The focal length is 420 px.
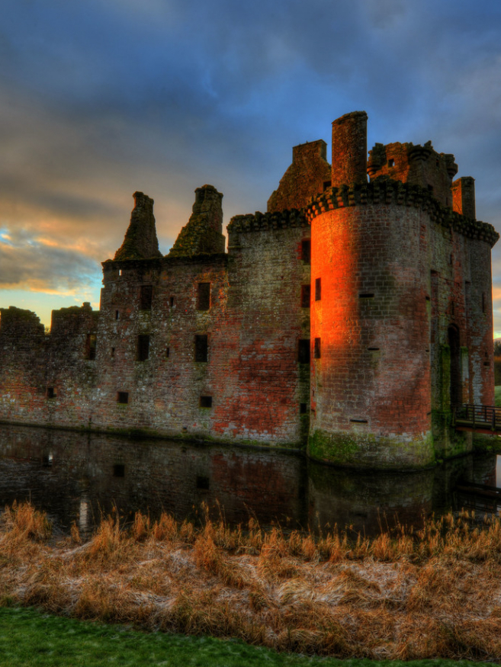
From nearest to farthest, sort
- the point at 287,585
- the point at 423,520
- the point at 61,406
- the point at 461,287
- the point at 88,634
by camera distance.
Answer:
the point at 88,634, the point at 287,585, the point at 423,520, the point at 461,287, the point at 61,406

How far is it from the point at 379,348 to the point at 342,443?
3.73 meters

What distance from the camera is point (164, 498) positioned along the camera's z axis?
486 inches

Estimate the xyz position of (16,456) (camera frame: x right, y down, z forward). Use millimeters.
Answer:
(-9512, 4962, 17740)

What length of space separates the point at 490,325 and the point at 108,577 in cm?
2094

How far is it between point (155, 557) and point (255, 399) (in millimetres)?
11952

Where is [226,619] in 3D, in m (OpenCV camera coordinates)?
(-0.32, 3.85, 5.91)

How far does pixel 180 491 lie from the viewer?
1302 centimetres

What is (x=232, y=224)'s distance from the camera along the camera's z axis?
20672 millimetres

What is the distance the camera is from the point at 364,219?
15.9 metres

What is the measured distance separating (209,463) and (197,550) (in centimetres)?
850

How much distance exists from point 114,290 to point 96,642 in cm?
2041

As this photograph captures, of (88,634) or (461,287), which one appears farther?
(461,287)

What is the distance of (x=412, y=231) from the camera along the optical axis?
52.4 ft

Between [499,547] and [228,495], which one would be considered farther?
[228,495]

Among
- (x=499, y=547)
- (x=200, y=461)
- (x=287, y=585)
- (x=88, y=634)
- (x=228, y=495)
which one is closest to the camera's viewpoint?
(x=88, y=634)

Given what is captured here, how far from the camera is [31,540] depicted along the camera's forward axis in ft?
30.0

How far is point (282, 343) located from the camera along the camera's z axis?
1955cm

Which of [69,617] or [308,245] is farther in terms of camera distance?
[308,245]

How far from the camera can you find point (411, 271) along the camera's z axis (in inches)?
620

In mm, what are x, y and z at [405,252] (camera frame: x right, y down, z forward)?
(5828, -3057, 15703)

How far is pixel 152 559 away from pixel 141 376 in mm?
15306

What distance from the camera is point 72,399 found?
2445cm
